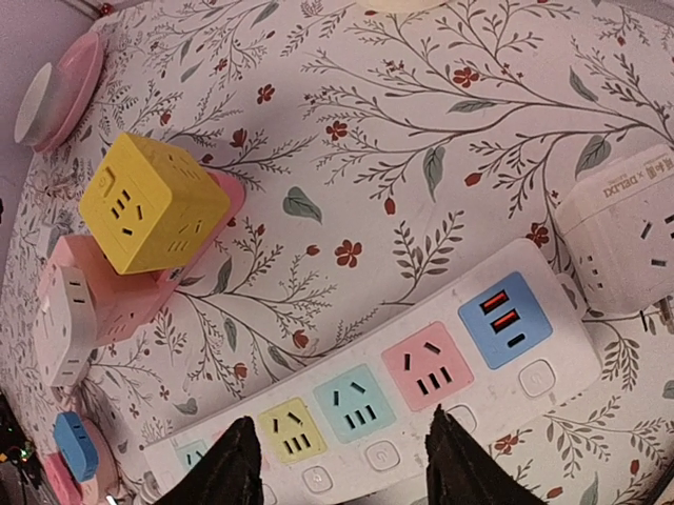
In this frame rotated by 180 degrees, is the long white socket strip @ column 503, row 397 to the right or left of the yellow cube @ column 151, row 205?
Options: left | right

left

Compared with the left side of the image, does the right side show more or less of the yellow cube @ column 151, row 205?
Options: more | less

less

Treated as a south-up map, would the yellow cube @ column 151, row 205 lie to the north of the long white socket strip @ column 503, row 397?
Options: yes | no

no

